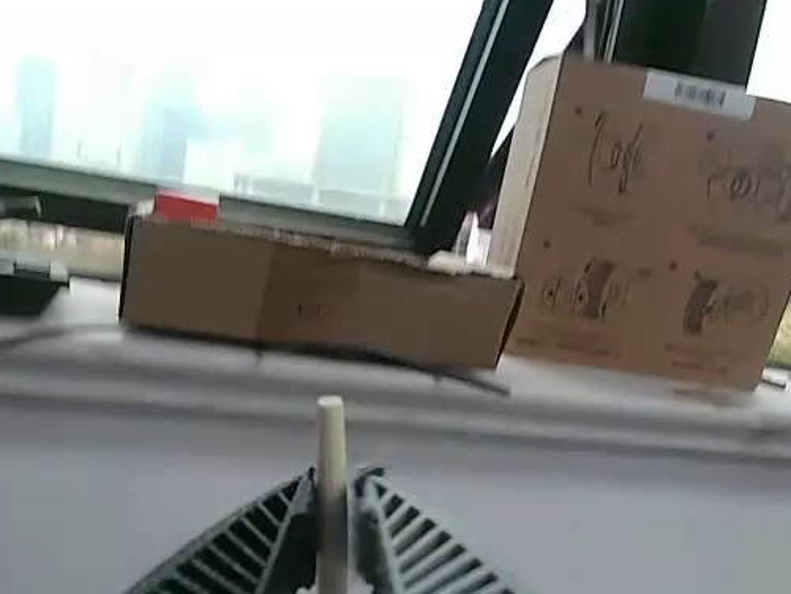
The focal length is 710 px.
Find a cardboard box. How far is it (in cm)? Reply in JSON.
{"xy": [662, 193], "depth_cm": 43.6}
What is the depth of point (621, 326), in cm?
45.7
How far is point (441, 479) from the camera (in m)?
0.408
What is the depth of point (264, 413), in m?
0.346
